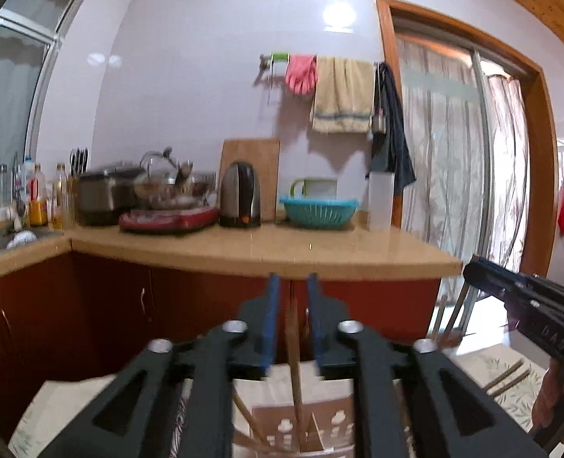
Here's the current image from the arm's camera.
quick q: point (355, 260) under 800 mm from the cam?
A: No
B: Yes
B
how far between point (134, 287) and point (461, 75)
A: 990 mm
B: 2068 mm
B
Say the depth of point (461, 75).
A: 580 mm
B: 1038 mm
B
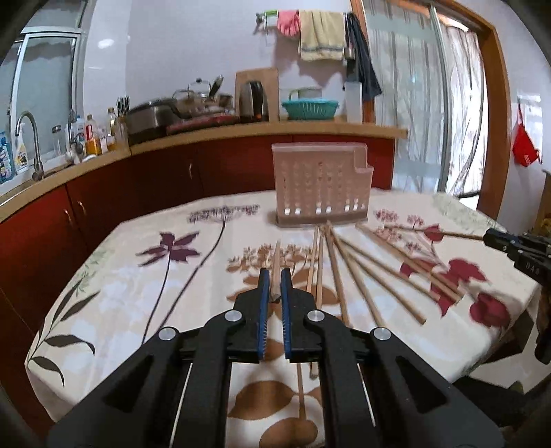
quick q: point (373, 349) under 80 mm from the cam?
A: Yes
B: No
A
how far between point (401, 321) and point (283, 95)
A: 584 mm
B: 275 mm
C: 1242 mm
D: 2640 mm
C
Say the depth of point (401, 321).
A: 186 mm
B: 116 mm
A
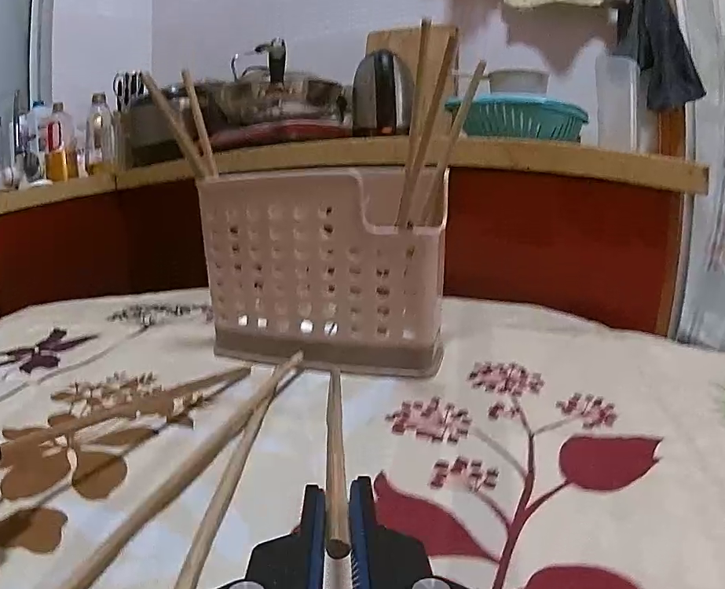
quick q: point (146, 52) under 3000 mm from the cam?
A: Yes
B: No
A
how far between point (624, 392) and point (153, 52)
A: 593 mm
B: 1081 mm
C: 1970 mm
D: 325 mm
C
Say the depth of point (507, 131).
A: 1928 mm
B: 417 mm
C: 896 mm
C
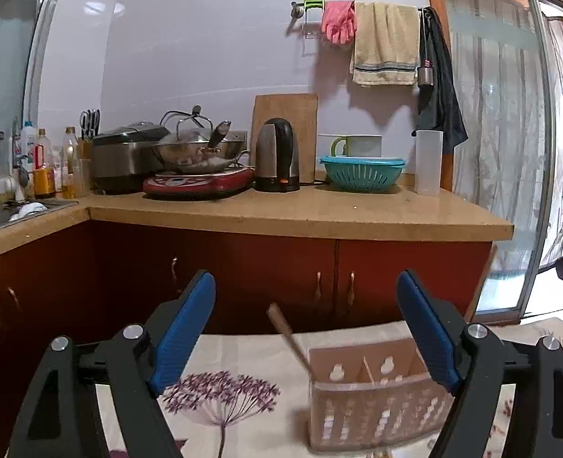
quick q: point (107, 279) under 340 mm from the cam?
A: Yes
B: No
B
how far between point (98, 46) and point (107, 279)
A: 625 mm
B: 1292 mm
B
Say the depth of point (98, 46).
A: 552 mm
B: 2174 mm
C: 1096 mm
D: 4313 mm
C
